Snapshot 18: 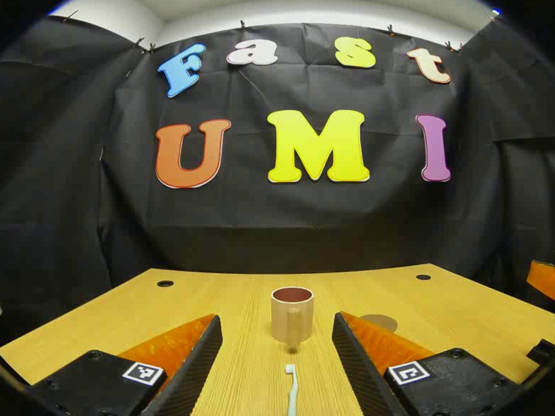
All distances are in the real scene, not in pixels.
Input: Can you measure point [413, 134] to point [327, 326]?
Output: 0.800 meters
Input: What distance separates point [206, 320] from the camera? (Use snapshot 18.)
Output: 0.120 meters
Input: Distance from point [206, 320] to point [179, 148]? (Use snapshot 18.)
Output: 0.758 meters
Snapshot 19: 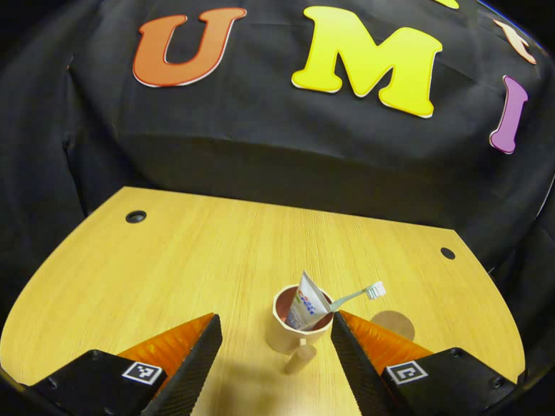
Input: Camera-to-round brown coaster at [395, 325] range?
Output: 0.297 meters
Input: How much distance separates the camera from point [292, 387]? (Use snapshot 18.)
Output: 0.204 meters
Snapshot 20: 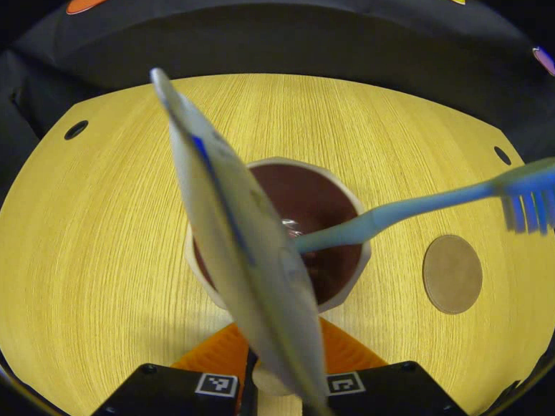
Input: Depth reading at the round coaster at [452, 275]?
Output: 0.174 meters
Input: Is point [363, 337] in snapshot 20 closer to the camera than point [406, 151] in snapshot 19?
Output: Yes
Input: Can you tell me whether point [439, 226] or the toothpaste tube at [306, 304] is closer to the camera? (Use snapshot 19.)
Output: The toothpaste tube at [306, 304]
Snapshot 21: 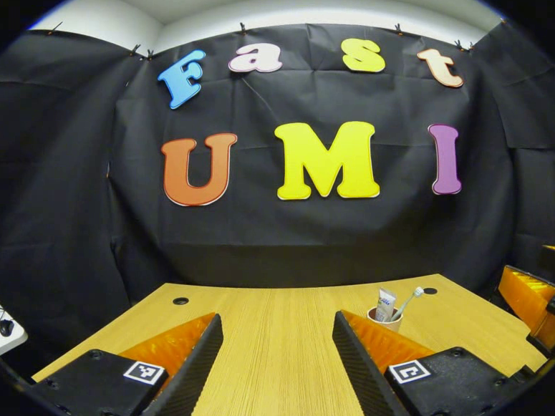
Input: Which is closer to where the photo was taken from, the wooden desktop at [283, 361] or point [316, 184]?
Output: The wooden desktop at [283, 361]
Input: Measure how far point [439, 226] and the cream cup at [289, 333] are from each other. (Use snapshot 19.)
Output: 0.620 meters
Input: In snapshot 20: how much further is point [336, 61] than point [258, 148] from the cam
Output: 0.062 meters
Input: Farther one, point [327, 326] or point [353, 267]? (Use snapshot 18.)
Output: Point [353, 267]
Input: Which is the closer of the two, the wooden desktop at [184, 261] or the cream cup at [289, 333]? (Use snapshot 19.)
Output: The cream cup
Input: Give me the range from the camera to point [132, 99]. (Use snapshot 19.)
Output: 0.429 meters
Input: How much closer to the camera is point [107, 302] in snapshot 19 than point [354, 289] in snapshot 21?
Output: 0.415 meters
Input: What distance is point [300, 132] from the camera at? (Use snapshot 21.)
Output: 0.676 meters
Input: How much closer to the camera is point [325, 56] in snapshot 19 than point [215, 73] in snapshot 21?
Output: 0.313 meters
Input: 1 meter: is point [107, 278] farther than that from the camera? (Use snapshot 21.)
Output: No
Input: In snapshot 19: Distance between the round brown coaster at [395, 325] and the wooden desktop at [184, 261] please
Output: 0.386 meters
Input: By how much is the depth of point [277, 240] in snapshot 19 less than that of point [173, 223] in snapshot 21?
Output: 0.233 meters
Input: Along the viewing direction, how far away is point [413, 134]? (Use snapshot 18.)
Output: 0.722 meters
